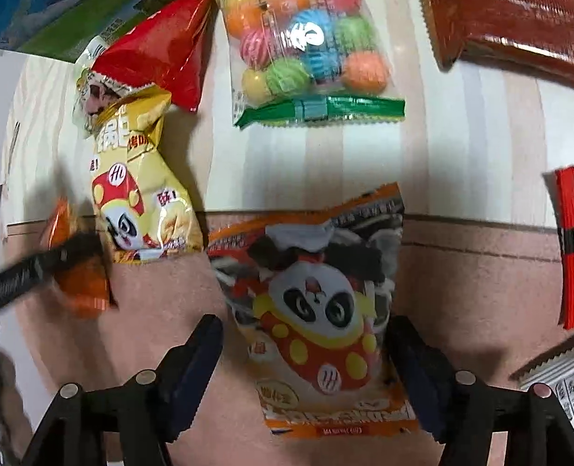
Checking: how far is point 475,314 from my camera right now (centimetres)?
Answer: 7.9 cm
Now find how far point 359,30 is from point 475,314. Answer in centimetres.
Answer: 10.5 cm
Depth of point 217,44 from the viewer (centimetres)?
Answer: 10.8 cm
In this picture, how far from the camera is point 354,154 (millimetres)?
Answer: 89 mm
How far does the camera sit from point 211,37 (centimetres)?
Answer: 11.0 cm
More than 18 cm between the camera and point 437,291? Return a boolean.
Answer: False
